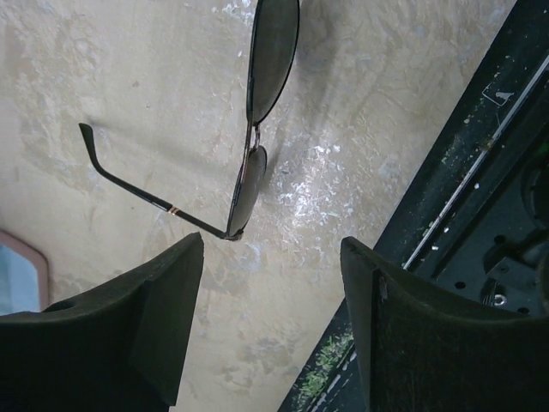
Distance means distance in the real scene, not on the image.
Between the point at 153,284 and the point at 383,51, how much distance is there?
15.1 centimetres

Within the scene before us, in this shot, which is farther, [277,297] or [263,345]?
[263,345]

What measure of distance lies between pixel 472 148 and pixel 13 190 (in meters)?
0.390

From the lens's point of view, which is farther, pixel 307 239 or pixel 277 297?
pixel 277 297

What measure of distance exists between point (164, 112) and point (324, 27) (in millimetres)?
117

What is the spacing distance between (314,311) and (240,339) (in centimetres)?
9.7

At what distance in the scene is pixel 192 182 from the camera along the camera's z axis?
248 millimetres

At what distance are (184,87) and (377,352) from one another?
18.5cm

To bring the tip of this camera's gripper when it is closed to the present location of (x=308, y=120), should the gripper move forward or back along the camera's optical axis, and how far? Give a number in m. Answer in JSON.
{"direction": "forward", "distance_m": 0.048}

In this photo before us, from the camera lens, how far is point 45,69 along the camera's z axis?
0.768 feet

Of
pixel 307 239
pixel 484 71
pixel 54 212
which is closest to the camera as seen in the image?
pixel 484 71

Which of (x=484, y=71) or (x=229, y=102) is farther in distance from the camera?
(x=229, y=102)

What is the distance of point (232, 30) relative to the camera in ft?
0.601

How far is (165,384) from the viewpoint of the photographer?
9.6cm

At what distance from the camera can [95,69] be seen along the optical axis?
222 mm

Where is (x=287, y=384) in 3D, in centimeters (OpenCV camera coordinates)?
(0.8, 18.2, 35.2)

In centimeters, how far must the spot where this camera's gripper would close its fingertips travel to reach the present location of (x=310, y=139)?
8.1

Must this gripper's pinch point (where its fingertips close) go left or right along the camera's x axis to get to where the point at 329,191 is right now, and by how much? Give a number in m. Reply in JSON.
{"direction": "right", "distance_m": 0.033}

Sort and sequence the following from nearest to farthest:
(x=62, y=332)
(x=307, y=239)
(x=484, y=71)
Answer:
(x=62, y=332) < (x=484, y=71) < (x=307, y=239)

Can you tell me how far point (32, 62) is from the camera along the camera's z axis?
9.24 inches

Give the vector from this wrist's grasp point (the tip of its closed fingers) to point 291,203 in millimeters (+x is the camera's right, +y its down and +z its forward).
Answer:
(9, -20, 82)

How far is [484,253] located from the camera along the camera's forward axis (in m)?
0.200

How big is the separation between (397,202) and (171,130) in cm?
15.6

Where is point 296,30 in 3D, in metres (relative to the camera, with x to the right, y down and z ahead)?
(0.008, -0.089, 0.166)

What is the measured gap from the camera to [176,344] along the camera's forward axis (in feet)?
0.347

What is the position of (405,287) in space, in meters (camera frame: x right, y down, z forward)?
(0.034, 0.021, 0.090)

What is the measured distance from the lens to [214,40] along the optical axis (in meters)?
0.189
